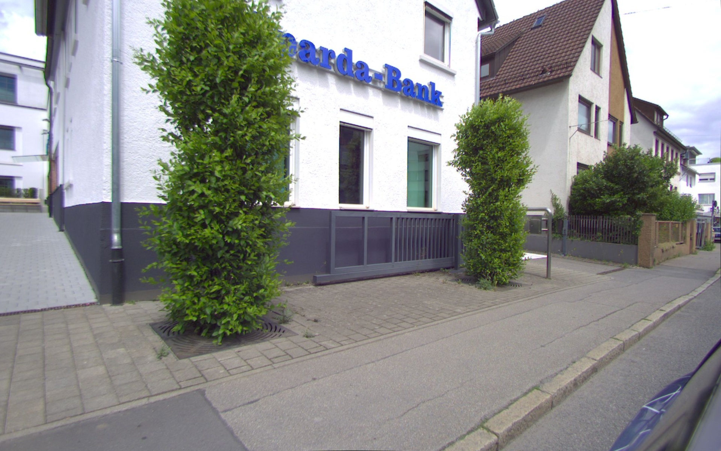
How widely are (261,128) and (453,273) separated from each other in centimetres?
621

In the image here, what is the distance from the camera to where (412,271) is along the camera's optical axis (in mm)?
8662

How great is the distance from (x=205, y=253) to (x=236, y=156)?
1041 millimetres

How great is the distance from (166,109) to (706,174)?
259 feet

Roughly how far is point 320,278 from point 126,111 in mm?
3907

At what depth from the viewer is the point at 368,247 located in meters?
7.58

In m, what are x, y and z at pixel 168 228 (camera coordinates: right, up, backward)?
(-1.77, -0.07, -3.52)

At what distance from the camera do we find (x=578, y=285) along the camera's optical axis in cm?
798

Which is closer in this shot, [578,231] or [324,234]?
[324,234]

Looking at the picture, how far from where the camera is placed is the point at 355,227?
784cm

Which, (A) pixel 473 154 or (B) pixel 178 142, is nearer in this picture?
(B) pixel 178 142

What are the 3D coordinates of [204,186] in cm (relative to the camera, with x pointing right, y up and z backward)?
(-150, 33, -369)

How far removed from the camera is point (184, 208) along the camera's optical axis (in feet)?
12.2

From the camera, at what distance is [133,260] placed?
5.18m

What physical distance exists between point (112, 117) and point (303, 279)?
3876mm

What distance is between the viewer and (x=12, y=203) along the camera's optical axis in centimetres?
2126

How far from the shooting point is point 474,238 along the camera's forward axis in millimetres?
7512

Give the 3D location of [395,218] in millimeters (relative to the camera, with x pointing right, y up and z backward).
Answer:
(925, 64, -8641)

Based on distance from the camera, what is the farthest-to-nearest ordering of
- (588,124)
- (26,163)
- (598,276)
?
(26,163), (588,124), (598,276)

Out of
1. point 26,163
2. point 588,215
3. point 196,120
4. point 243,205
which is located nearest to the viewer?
point 196,120

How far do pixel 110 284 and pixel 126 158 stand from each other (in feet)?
5.51

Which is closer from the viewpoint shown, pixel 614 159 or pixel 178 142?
pixel 178 142

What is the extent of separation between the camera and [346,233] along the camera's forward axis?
768 centimetres
